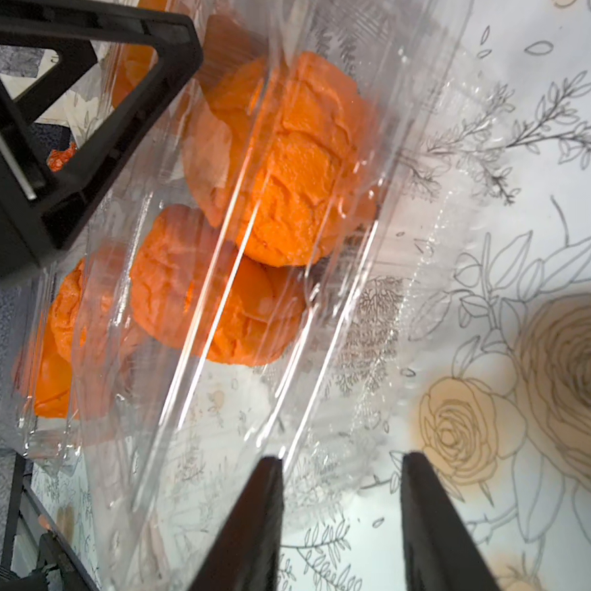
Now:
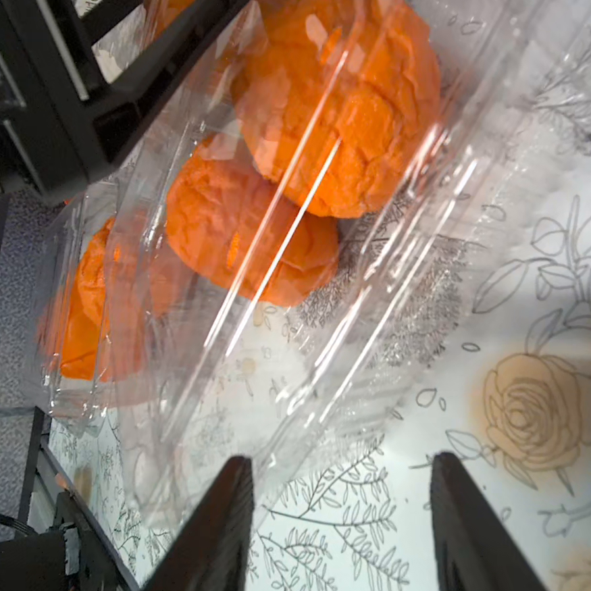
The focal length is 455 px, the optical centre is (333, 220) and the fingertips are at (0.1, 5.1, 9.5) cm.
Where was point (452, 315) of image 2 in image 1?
[391, 343]
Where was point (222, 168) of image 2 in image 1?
[178, 234]
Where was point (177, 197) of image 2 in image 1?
[139, 267]
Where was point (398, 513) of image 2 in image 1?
[352, 532]
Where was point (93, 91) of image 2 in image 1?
[40, 190]
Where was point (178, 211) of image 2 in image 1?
[141, 282]
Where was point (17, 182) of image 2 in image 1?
out of view
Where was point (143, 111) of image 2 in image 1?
[89, 197]
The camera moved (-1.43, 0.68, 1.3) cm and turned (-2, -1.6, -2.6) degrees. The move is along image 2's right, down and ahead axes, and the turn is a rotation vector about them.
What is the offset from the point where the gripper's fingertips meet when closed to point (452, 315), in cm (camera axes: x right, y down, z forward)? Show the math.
In image 1: (391, 343)
Lens distortion: small
With the camera's turn undone = (391, 343) rotated by (2, 1.6, 2.6) degrees = (398, 329)
Disparity in x = 398 - 452 = -54 px
Pixels from centre = 398 - 333 = 65 px
Depth = (focal length * move right - pixels from centre * move ahead) / disparity = (455 * (-1.43) - 65 * 1.3) / (-54) = (-650.65 - 84.5) / (-54) = -735.15 / (-54) = 13.6 cm
Right of the camera ~ 3.5 cm
Down from the camera ~ 2.6 cm
Offset = (right, down, depth) - fingertips = (3.5, 2.6, 13.6) - (0.1, 5.1, 9.5) = (3.4, -2.5, 4.1) cm
Would the fingertips close on that exact spot? no
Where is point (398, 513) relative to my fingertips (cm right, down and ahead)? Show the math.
In image 1: (352, 532)
Lens distortion: small
With the camera's turn undone = (352, 532) rotated by (2, 1.6, 2.6) degrees = (351, 510)
Disparity in x = 351 - 398 = -47 px
Pixels from centre = 351 - 333 = 18 px
Depth = (focal length * move right - pixels from centre * move ahead) / disparity = (455 * (-1.43) - 18 * 1.3) / (-47) = (-650.65 - 23.4) / (-47) = -674.05 / (-47) = 14.3 cm
Right of the camera ~ 2.0 cm
Down from the camera ~ 8.6 cm
Offset = (right, down, depth) - fingertips = (2.0, 8.6, 14.3) - (0.1, 5.1, 9.5) = (1.9, 3.5, 4.8) cm
Would the fingertips close on that exact spot? no
